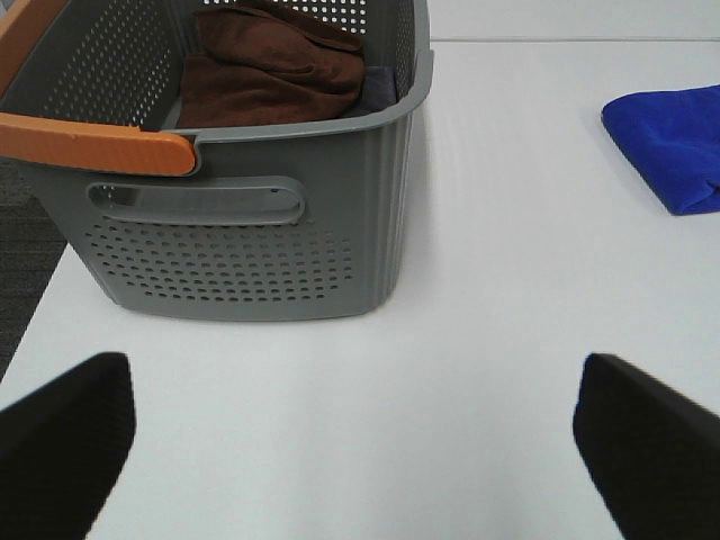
i need the depth for the orange handle Answer: Its depth is about 12.1 inches.
The orange handle on the left side of the tool? Answer: yes
